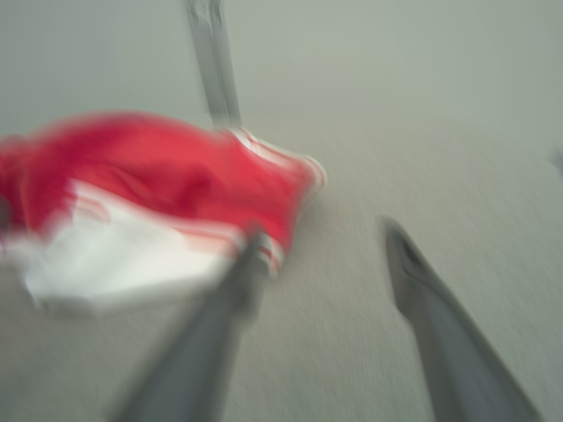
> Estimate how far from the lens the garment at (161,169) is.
Approx. 0.219 m.
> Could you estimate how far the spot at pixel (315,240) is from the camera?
Approx. 0.222 m.
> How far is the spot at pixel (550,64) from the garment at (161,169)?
Approx. 0.891 m.
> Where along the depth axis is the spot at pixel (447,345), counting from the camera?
Approx. 0.059 m.
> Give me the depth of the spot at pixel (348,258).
Approx. 0.206 m.
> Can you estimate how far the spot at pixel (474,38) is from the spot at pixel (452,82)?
Approx. 0.100 m.
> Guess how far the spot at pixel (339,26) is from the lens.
Approx. 0.615 m.
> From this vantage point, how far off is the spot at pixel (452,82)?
Approx. 0.661 m.
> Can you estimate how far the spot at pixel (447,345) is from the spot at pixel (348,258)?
Approx. 0.148 m.
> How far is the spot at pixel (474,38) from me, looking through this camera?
Approx. 0.598 m.
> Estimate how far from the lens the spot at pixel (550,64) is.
Approx. 0.608 m.
